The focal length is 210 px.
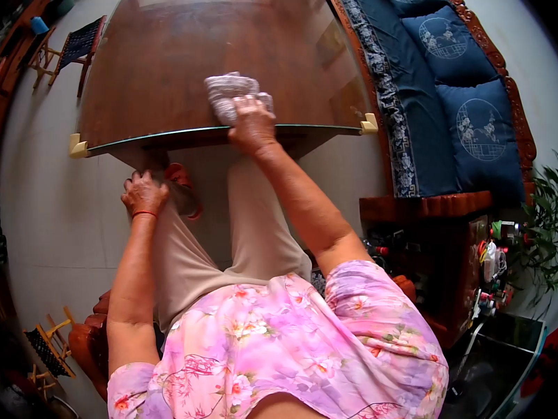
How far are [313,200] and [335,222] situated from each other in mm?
50

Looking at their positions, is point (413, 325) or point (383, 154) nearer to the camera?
point (413, 325)

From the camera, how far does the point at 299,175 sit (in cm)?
35.2

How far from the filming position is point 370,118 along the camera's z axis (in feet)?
1.73

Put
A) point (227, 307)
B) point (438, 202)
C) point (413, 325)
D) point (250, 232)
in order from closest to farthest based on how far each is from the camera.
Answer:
1. point (413, 325)
2. point (227, 307)
3. point (250, 232)
4. point (438, 202)

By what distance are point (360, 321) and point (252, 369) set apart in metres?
0.14

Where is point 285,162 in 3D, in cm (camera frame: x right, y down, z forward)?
(1.1, -7.9, 35.3)

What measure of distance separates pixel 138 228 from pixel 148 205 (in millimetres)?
52

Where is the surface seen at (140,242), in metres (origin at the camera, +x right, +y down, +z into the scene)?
(-0.241, 0.059, 0.313)

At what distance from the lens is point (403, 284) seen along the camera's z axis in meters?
0.47

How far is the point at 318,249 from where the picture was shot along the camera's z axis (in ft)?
1.12

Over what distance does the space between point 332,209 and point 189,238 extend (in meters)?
0.32

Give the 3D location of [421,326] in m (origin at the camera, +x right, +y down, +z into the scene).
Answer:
(0.158, 0.127, 0.170)

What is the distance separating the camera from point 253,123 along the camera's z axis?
0.35m

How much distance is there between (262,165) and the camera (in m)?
0.35

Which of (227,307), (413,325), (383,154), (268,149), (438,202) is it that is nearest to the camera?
(413,325)

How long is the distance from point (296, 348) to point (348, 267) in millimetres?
130

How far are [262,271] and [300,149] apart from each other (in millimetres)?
595

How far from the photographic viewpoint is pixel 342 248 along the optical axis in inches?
12.37

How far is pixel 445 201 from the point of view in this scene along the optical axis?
60.7 centimetres

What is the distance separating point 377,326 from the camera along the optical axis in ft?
0.64

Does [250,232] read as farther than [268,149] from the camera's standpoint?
Yes
